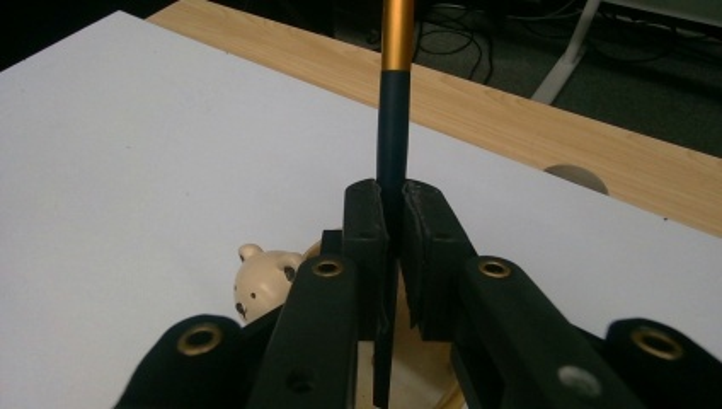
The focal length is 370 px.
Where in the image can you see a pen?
(392, 128)

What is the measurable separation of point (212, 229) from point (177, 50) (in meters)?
0.25

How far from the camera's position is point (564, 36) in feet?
5.21

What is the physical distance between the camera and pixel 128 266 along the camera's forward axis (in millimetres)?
240

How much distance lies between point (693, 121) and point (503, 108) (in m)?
1.39

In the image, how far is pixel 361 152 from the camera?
28.6 cm

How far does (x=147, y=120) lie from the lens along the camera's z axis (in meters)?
0.33

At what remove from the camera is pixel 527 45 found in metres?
1.57

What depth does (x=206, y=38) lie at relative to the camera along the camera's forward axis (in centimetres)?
44.1

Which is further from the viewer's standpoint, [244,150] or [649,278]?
[244,150]

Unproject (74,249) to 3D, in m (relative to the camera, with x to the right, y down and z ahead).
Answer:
(-0.196, 0.031, 0.251)

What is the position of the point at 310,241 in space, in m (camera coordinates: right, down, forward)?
(-0.032, 0.024, 0.241)

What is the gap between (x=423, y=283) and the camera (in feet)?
0.26

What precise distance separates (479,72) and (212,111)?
1379 mm

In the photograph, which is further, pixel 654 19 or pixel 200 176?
pixel 654 19

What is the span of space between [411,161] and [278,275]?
197 millimetres

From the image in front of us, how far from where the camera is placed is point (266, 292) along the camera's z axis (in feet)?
0.32

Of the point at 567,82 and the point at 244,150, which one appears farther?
the point at 567,82
